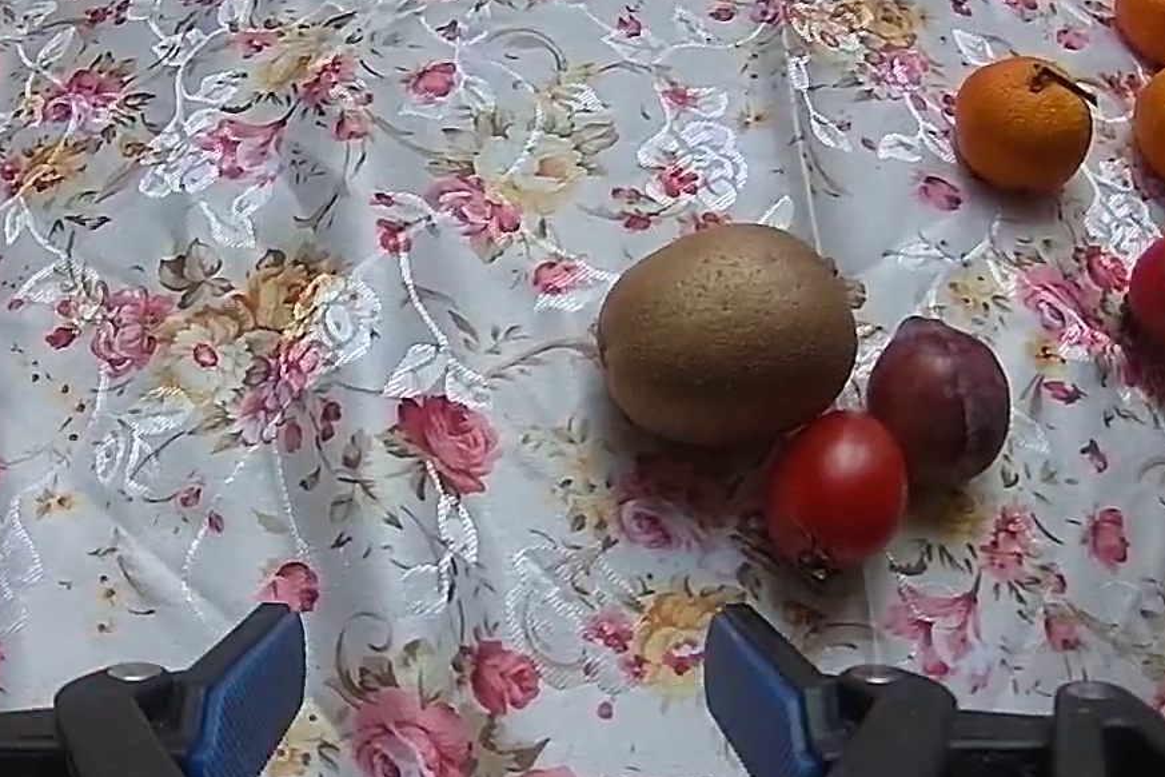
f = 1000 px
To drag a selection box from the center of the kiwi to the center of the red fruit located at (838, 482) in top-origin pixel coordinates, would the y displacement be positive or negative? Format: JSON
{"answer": "positive"}
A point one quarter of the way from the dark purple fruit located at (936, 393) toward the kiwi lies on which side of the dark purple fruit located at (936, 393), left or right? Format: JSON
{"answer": "left"}
